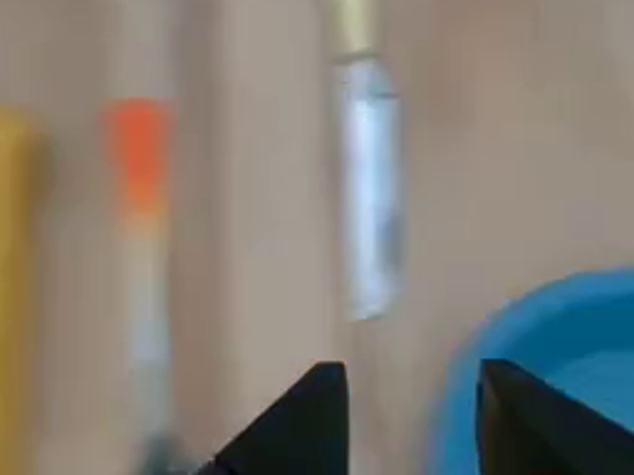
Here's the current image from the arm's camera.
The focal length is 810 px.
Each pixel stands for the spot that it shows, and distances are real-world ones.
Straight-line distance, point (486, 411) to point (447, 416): 13.5 cm.
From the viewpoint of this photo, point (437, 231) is 28.3 cm away.
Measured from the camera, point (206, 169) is 29.8 cm away.
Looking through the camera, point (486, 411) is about 9.6 cm away.
